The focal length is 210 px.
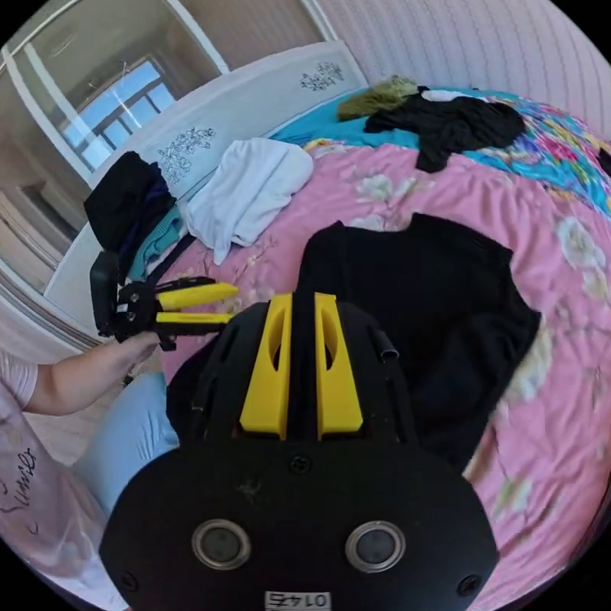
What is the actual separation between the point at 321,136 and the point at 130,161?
713 mm

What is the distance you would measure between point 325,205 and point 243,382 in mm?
442

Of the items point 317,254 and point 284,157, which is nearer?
point 317,254

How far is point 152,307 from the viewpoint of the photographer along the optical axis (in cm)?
20.3

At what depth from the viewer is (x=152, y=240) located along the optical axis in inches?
20.22

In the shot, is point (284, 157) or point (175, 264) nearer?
point (284, 157)

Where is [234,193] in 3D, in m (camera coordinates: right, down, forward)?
(-0.156, -0.246, 0.419)

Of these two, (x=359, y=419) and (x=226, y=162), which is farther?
(x=226, y=162)

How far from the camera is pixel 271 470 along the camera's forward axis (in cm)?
4.4

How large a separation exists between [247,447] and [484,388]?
233mm

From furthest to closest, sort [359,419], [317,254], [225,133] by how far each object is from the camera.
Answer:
[225,133] → [317,254] → [359,419]

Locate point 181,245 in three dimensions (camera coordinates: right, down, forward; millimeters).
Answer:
(-399, -188, 602)

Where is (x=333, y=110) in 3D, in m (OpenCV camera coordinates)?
(0.163, -1.063, 0.875)

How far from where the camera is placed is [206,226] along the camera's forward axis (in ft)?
1.575

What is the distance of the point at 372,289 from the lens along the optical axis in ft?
0.933

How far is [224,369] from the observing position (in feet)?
0.243

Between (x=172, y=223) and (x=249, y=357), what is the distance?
0.653 meters

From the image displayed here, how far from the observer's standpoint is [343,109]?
2.395 feet

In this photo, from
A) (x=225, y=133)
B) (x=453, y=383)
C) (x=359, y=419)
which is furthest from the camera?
(x=225, y=133)

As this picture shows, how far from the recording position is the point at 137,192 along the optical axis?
0.415 m

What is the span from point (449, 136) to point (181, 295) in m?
0.691

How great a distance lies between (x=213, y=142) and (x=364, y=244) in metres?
1.037

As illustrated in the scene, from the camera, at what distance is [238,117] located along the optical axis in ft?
2.679
